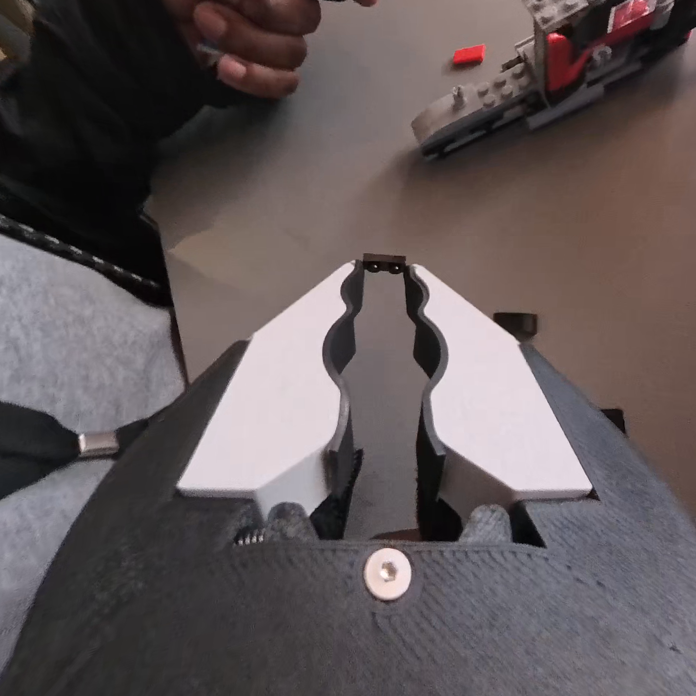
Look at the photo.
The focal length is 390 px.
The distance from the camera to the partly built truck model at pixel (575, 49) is 4.8 in.
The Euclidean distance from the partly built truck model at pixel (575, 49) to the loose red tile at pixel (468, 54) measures 3.0 in.
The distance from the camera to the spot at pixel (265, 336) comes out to 3.9 in.
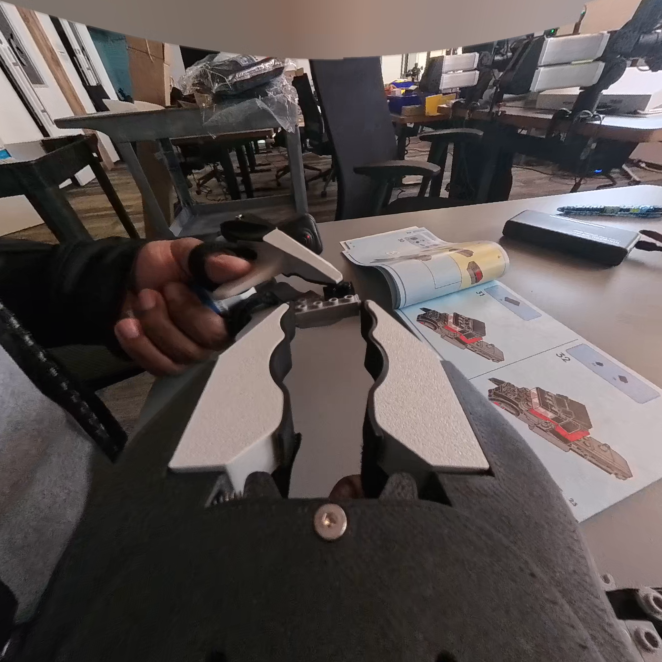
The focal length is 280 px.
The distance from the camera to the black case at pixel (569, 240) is 13.0 in.
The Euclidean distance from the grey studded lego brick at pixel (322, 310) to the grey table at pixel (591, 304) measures 11.4 in.
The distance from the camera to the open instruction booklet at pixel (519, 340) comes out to 9.5 in.
